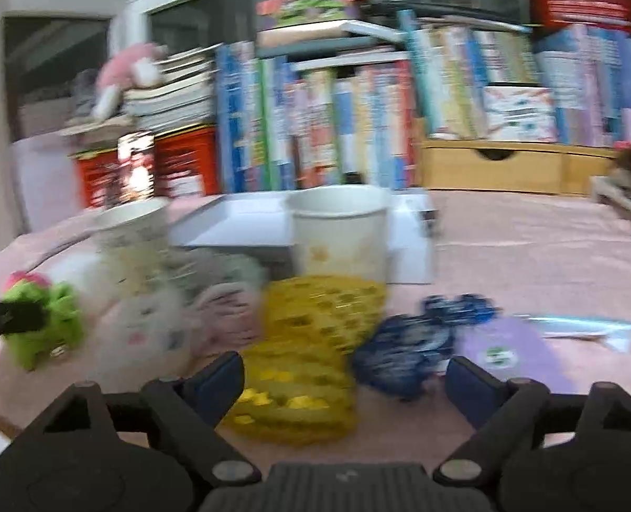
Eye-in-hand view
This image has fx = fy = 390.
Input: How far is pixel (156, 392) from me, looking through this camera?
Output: about 0.084 meters
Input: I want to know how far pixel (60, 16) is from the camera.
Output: about 0.636 meters
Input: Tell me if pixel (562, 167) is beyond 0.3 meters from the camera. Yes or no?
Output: yes
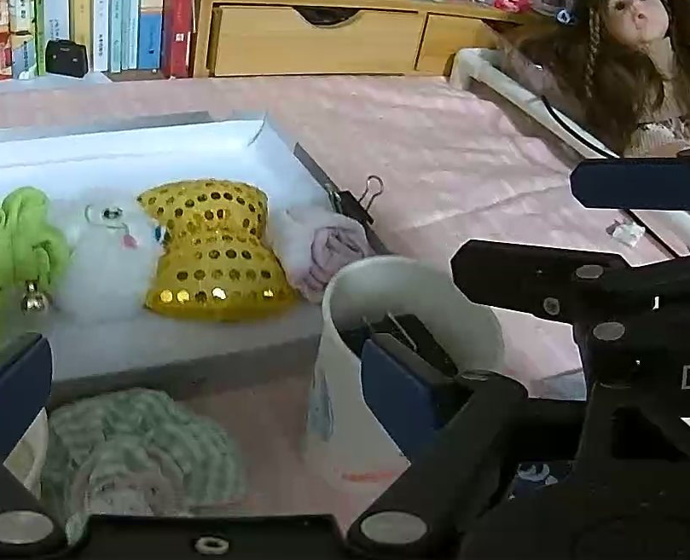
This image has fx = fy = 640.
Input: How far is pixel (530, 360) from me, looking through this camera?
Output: about 0.374 meters
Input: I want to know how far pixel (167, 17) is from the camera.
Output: about 0.535 meters
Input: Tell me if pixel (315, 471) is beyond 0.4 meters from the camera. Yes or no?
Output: no
